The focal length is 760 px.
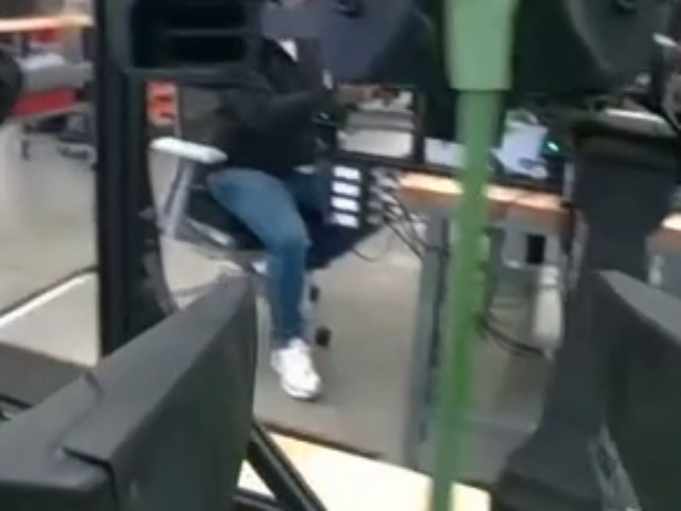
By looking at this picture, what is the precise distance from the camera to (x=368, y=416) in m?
2.44

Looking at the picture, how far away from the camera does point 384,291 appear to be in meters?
3.30

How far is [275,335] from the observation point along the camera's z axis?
2596mm

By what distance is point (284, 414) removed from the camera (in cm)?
241.9

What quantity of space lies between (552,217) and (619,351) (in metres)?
1.64

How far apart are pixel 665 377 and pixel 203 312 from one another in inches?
2.10

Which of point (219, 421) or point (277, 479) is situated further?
point (277, 479)

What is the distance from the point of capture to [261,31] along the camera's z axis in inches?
6.92

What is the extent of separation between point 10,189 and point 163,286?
4.00 metres

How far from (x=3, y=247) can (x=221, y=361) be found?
3695 mm

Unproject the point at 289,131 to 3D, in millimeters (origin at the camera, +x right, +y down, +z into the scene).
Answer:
(-166, -405, 2415)

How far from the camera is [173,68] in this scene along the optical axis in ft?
0.59

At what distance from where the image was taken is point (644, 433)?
9.0 cm

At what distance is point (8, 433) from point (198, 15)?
13.3 cm

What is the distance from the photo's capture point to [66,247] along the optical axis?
11.439 ft

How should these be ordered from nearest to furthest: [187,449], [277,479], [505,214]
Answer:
[187,449], [277,479], [505,214]

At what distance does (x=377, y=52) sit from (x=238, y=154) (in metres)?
2.41

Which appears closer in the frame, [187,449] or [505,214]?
[187,449]

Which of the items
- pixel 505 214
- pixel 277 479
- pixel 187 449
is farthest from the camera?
pixel 505 214

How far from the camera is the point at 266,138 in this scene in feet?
8.03

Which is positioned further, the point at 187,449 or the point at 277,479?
the point at 277,479

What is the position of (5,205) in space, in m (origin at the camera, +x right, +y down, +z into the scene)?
(-1.777, -0.269, 3.972)

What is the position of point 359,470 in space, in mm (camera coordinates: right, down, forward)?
(18, 210, 764)
